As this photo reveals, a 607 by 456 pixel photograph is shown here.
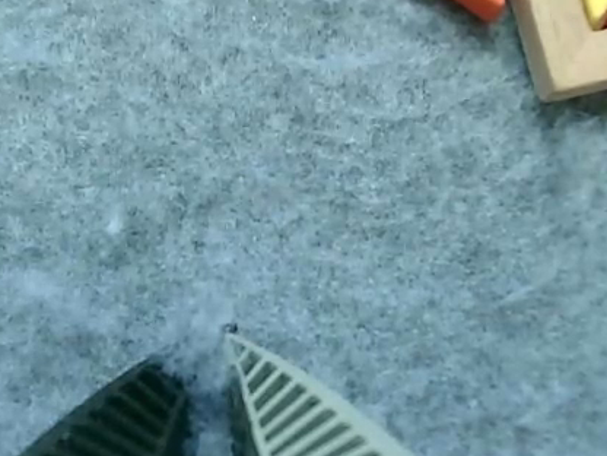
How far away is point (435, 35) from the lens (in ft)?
0.452

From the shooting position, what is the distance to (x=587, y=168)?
0.134 m

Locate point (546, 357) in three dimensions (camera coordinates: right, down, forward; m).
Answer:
(0.046, 0.025, 0.130)

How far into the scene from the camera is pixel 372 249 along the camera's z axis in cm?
13.2

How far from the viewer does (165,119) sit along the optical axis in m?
0.136

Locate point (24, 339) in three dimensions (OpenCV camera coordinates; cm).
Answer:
(-5.7, 2.3, 13.1)

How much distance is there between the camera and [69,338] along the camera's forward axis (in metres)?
0.131

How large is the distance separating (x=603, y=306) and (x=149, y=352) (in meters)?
0.088

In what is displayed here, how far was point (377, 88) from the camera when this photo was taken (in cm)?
13.6

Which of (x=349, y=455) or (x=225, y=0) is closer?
(x=349, y=455)

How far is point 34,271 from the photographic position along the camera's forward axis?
0.434 ft

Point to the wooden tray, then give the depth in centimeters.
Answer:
(550, 28), 13.0 centimeters

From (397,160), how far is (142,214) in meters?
0.053

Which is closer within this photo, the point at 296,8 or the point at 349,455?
the point at 349,455

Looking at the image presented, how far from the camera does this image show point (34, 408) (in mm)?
129

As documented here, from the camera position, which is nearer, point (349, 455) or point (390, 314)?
point (349, 455)

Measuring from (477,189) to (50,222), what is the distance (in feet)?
0.286

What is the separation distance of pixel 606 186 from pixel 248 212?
70 mm
